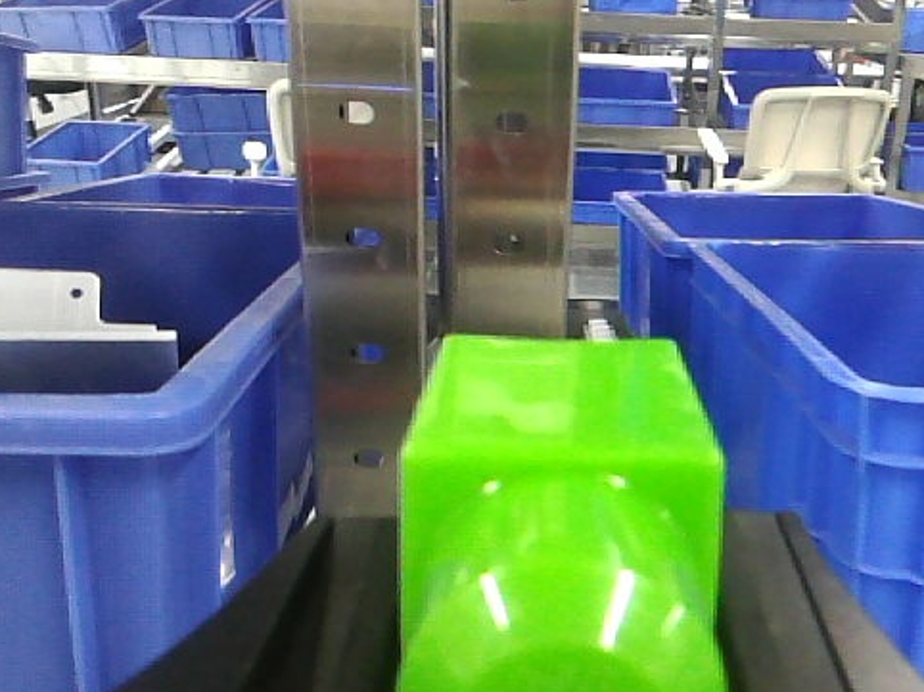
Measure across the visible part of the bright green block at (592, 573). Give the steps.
True span ~ 3.1 cm
Opposite edges: (403, 573), (717, 573)
Apparent span = 717 - 403 = 314 px
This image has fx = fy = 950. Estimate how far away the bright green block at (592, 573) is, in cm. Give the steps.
Depth = focal length * true span / apparent span = 950 * 3.1 / 314 = 9.4 cm
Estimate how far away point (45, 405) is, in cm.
28.9
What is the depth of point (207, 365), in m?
0.335
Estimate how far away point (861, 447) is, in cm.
36.2
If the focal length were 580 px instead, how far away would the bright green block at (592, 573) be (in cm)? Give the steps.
Depth = focal length * true span / apparent span = 580 * 3.1 / 314 = 5.7 cm
